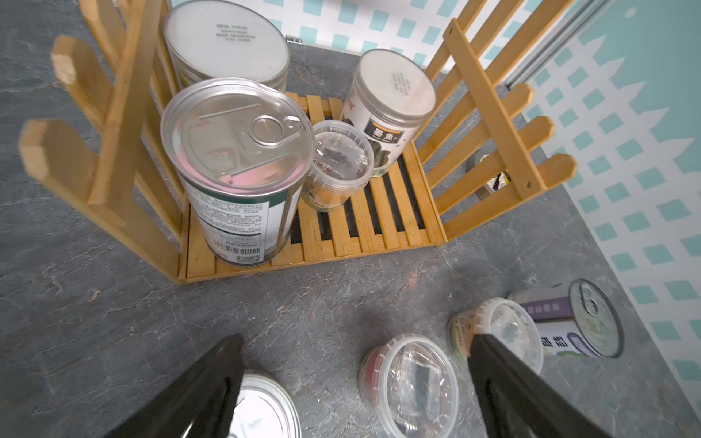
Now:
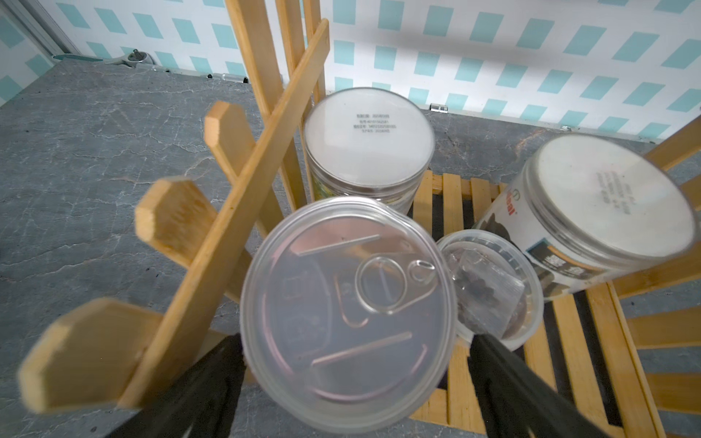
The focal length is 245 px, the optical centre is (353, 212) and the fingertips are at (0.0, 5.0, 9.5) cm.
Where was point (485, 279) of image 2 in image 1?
[341, 152]
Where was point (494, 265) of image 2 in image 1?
[345, 142]
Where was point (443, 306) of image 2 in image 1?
[307, 139]
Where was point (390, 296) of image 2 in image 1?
[274, 138]
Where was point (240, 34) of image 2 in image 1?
out of view
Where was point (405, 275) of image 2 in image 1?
[282, 125]
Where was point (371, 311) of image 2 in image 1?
[262, 146]
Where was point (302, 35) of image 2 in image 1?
out of view
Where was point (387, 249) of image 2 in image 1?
[267, 111]
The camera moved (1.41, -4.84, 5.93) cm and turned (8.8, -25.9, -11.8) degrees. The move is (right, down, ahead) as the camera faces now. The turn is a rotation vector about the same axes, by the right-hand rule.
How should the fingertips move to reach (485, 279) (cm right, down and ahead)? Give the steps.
Same point in image 1: (341, 152)
Lens distortion: small, but non-square pixels can throw off triangulation
Estimated depth ≈ 15.4 cm
Right of the camera ≈ 8.3 cm
Down from the camera ≈ 4.0 cm
From the fingertips = (right, down, depth) − fingertips = (8.3, 4.0, 15.4) − (0.0, 5.0, 9.5) = (8.3, -1.0, 5.9) cm
Between the fingers? no
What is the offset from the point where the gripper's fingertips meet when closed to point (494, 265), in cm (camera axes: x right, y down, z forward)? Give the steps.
Same point in image 1: (345, 142)
Lens distortion: small, but non-square pixels can throw off triangulation
Estimated depth ≈ 15.6 cm
Right of the camera ≈ 8.9 cm
Down from the camera ≈ 3.2 cm
From the fingertips = (right, down, depth) − fingertips = (8.9, 3.2, 15.6) − (0.0, 5.0, 9.5) = (8.9, -1.8, 6.1) cm
Between the fingers? no
